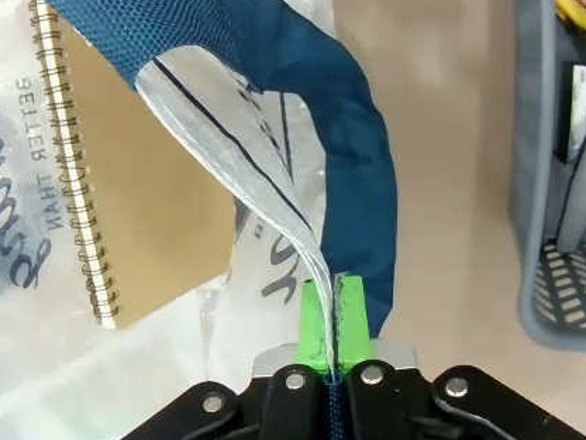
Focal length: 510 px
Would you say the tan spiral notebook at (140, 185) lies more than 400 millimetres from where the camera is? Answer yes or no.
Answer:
No.
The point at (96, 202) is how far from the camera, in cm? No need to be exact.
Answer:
26 centimetres.
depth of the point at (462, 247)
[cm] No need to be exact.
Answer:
35 centimetres.
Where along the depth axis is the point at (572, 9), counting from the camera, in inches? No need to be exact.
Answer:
11 inches.
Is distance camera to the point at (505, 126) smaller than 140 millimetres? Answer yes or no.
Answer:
No.
